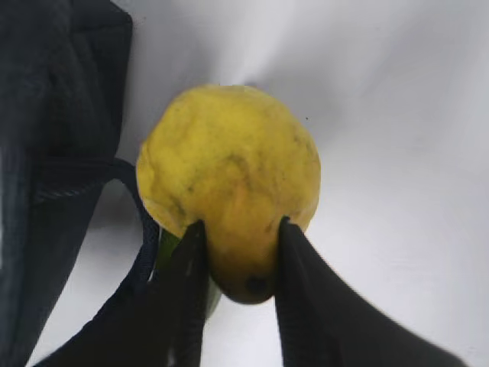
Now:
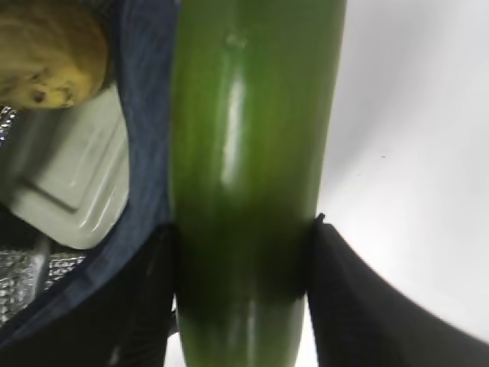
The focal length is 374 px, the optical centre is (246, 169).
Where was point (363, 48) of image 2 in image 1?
[273, 17]
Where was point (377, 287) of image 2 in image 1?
on the gripper
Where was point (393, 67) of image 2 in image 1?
[307, 31]
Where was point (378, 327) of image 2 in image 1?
on the gripper
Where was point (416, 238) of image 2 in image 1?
[356, 211]
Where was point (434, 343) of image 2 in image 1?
on the gripper
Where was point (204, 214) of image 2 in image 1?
out of view
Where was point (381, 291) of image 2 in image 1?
on the gripper
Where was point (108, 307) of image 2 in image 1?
on the gripper
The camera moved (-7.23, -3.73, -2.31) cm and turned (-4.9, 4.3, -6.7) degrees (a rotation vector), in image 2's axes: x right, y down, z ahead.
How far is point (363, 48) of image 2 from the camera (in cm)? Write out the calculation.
Same point in image 1: (273, 17)
Lens distortion: small
With the camera's turn undone = (273, 17) rotated by (4.9, -4.3, 6.7) degrees = (265, -18)
Shift in x = 265 - 363 = -98 px
Pixels from centre = 265 - 246 = 19 px
Depth = (focal length * move right - pixels from centre * move ahead) / shift = (374 * (-7.23) - 19 * (-2.31)) / (-98) = (-2704.02 - (-43.89)) / (-98) = -2660.13 / (-98) = 27.1 cm
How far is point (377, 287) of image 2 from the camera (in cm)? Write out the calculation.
Same point in image 1: it moves with the camera, so can't triangulate
Depth by eye: about 8.2 cm
